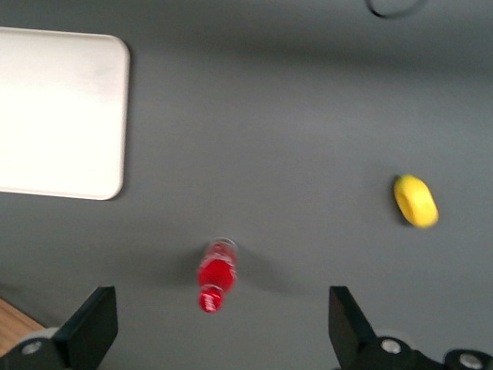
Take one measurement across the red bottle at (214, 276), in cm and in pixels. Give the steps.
Physical size ≈ 5.8 cm
Edge pixels: (196, 276), (236, 276)
Size in the image = 236 - 196 = 40 px
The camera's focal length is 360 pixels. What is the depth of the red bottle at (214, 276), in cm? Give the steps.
Depth = focal length * physical size / size in the image = 360 * 5.8 / 40 = 52.2 cm
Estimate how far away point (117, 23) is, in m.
0.59
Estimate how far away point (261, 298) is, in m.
0.63
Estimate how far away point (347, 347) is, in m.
0.11
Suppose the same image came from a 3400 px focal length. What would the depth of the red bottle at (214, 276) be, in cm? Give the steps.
Depth = focal length * physical size / size in the image = 3400 * 5.8 / 40 = 493.0 cm
